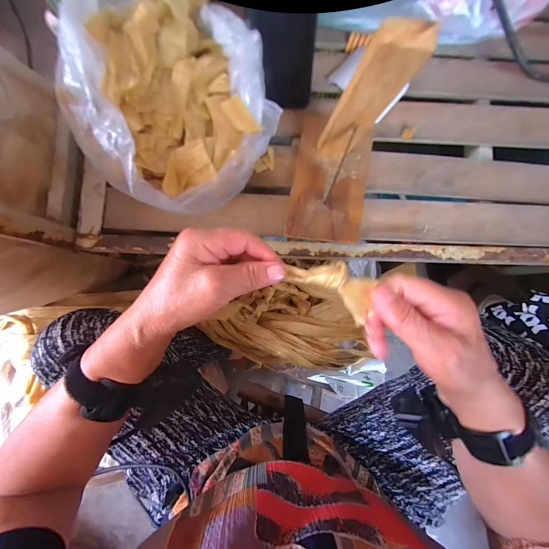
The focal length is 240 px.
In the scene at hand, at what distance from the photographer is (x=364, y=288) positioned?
0.182m

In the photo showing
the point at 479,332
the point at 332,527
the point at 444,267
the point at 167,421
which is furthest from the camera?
the point at 444,267

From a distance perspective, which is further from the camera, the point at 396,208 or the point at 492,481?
the point at 396,208

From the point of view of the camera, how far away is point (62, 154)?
308 millimetres

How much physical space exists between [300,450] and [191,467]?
0.148m

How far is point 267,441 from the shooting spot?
1.050ft

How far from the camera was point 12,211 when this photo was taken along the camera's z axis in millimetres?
247

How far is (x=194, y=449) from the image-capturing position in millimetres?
326

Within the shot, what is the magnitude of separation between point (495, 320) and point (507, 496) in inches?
18.11

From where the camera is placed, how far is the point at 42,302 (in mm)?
427

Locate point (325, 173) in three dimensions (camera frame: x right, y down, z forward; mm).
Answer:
(71, -141, 334)

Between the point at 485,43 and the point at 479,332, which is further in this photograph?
the point at 485,43

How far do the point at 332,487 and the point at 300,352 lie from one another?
21.0 centimetres

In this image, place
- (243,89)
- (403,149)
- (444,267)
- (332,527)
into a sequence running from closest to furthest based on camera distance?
(332,527)
(243,89)
(403,149)
(444,267)

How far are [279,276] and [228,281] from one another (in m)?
0.044

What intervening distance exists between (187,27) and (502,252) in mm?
511

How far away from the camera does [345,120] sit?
255 mm

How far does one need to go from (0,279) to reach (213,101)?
36.0 centimetres

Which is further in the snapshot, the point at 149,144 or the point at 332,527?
the point at 149,144

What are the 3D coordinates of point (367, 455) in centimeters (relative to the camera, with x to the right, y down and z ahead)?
(12.8, 25.1, 33.2)

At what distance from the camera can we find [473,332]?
0.161 m

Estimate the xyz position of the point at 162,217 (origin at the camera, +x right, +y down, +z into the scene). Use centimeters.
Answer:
(-15.7, -7.9, 33.7)

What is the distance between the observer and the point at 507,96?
0.374 metres
